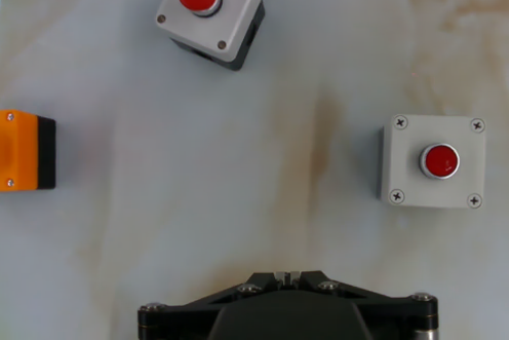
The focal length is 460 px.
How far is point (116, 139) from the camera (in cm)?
47.3
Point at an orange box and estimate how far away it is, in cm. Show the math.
Position in the image: (14, 168)
Endpoints: (7, 110), (7, 191)
Size in pixels = 191 - 110 = 81 px
Real size: about 7.2 cm
Distance = focal length * real size / size in pixels = 460 * 7.2 / 81 = 40.9 cm
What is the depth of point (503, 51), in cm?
45.7
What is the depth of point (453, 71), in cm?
45.9
